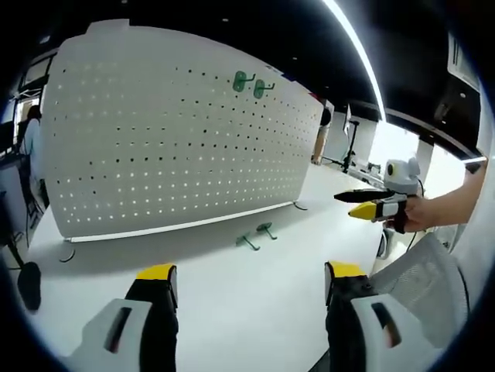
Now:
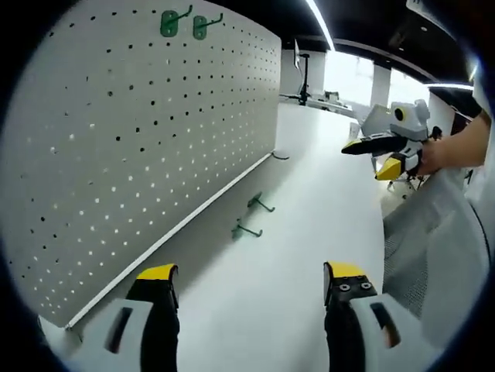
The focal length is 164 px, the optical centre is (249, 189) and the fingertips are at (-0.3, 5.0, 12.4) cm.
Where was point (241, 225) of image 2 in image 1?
[246, 238]
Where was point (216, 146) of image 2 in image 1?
[241, 178]
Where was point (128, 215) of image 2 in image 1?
[147, 196]
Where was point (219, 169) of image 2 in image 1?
[237, 197]
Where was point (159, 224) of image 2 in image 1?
[167, 216]
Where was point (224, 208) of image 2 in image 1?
[235, 225]
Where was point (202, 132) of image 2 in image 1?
[233, 164]
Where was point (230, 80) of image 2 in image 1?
[272, 133]
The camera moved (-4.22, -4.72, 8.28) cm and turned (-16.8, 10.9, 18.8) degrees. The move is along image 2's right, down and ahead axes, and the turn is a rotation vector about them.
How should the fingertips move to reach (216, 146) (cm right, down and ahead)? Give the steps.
In image 1: (241, 178)
Lens distortion: too large to triangulate
Depth ≈ 28.1 cm
Right of the camera ≈ -5.8 cm
Down from the camera ≈ -7.7 cm
Offset = (right, down, depth) - fingertips = (-5.8, -7.7, 28.1) - (-0.3, 5.0, 12.4) = (-5.5, -12.7, 15.7) cm
Between the fingers? no
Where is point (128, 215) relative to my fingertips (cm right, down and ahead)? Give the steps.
In image 1: (147, 196)
Lens distortion: too large to triangulate
Depth ≈ 16.7 cm
Right of the camera ≈ -15.7 cm
Down from the camera ≈ 3.4 cm
Offset = (right, down, depth) - fingertips = (-15.7, 3.4, 16.7) - (-0.3, 5.0, 12.4) = (-15.4, -1.6, 4.3) cm
Between the fingers? no
